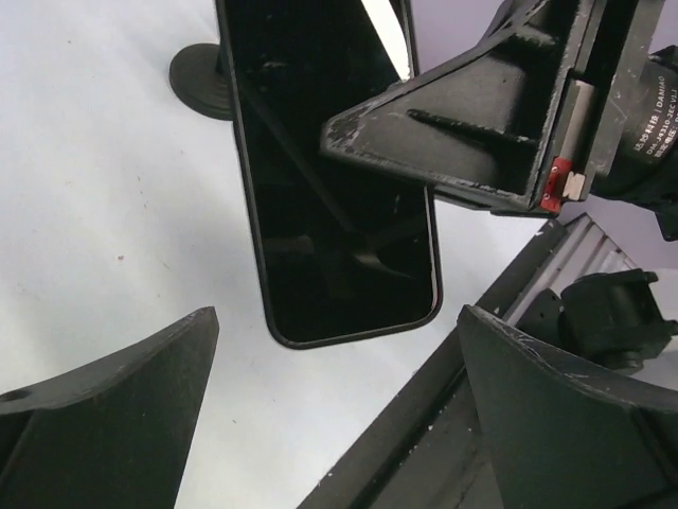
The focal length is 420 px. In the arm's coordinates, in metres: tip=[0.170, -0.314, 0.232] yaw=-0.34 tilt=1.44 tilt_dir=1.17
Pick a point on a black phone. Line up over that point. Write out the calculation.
Black phone: at (344, 233)
Where the gripper would land: (320, 324)
Gap right in the image: about 0.001 m
Gap up in the image: about 0.030 m
Image right, in the arm's axes = (cos(yaw), sin(yaw)) = (cos(-0.34), sin(-0.34)) = (0.943, -0.333)
Image up, in the arm's axes = (-sin(yaw), cos(yaw)) = (0.333, 0.943)
Move = gap right * image right + gap up * image up = 0.001 * (0.943, -0.333) + 0.030 * (0.333, 0.943) = (0.011, 0.028) m
New position = tip + move = (0.170, -0.314) + (0.011, 0.028) = (0.181, -0.286) m
Distance to move = sqrt(0.011^2 + 0.028^2) = 0.030 m
Lined up before moving (within 0.02 m)? 0.030 >= 0.02, so no
